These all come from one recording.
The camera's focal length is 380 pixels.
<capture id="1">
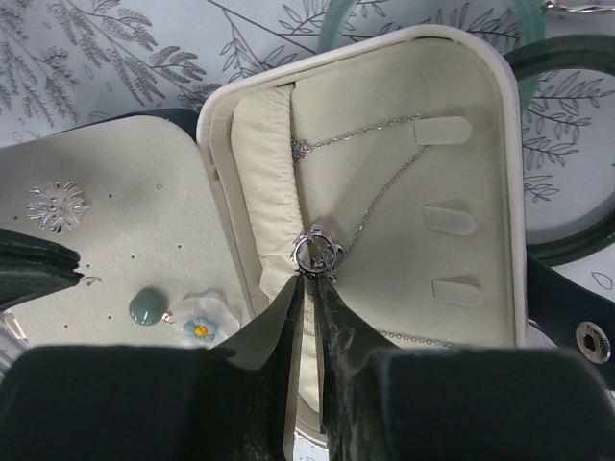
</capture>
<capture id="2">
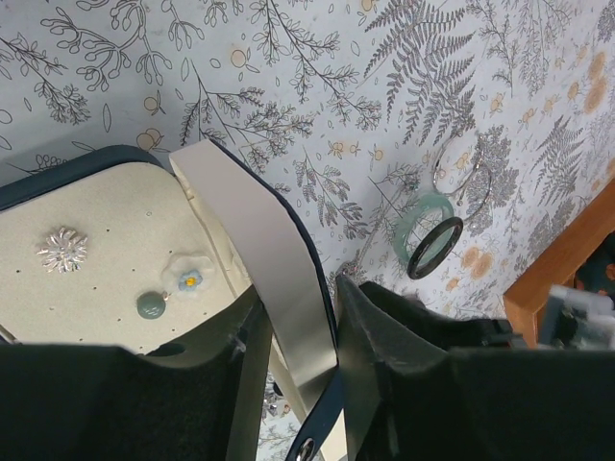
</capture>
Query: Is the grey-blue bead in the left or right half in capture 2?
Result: left
